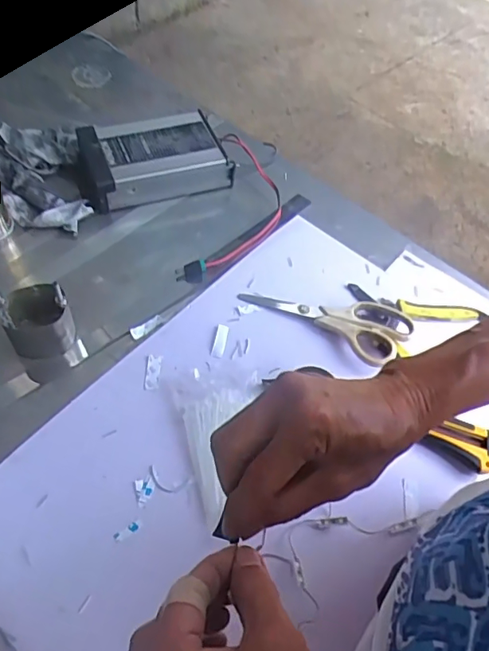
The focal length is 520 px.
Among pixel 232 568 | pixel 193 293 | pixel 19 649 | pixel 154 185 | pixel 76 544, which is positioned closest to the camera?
pixel 232 568

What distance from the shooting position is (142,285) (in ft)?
1.977

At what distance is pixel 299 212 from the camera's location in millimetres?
662

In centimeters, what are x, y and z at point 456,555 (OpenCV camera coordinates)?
(11.0, 11.9, 26.9)

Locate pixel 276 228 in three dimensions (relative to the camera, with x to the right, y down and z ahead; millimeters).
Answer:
(40, -122, 650)

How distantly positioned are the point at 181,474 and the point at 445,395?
0.252m

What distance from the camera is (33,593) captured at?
402mm

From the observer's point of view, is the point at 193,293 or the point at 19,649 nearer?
the point at 19,649

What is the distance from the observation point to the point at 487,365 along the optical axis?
0.318 metres

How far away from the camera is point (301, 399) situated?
0.280m

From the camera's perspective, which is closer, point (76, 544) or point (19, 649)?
point (19, 649)

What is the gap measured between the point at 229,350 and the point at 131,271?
0.520 ft

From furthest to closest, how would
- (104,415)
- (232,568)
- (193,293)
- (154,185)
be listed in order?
(154,185)
(193,293)
(104,415)
(232,568)

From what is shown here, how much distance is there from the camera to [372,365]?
535 millimetres

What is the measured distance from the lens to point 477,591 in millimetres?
251

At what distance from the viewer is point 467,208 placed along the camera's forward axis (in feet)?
6.385

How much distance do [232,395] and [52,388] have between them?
184mm

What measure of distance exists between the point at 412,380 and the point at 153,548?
0.259 m

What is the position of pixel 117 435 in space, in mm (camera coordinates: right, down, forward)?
(-118, 103, 485)

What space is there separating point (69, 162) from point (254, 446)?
0.555m

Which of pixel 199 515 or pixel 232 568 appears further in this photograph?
pixel 199 515

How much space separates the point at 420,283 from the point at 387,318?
86 mm

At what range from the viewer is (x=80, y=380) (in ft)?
1.730
